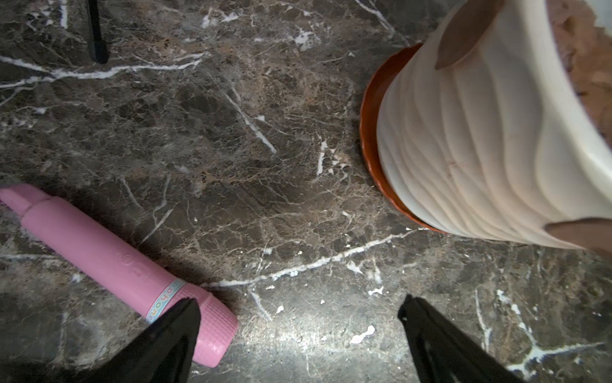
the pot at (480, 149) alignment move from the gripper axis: right: 4 in and up: 2 in
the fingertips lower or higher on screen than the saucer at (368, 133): lower
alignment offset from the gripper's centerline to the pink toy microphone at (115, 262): left: 6 in and down: 2 in
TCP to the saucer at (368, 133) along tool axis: 7 in
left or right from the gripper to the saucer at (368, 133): right
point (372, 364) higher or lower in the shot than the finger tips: lower
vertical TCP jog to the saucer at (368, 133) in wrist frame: up: 1 in
